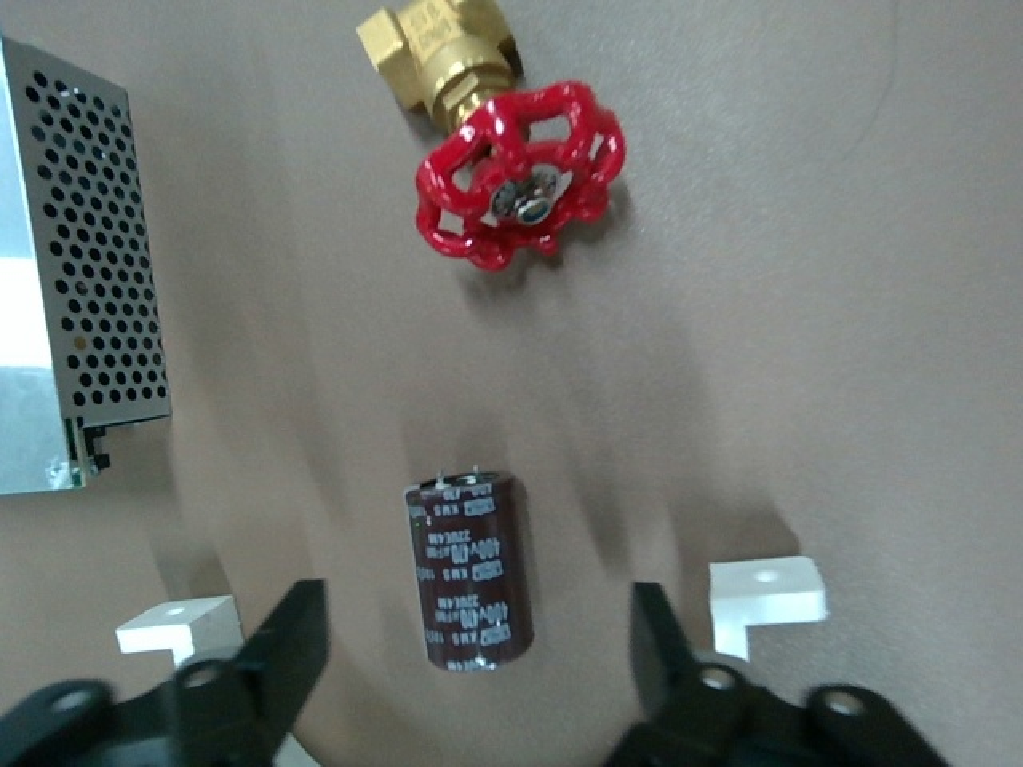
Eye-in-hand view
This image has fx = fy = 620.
Report x, y, z in cm for the dark capacitor, relative to the camera, with axes x right, y down, z forward.
(-1.3, 4.4, 15.4)

so where's the red handwheel relative to the camera? x, y, z please, in cm, axes x right, y down, z forward.
(0.1, -4.4, 12.7)

